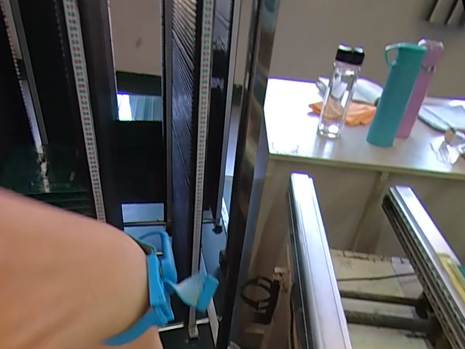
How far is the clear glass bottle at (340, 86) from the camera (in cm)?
89.1
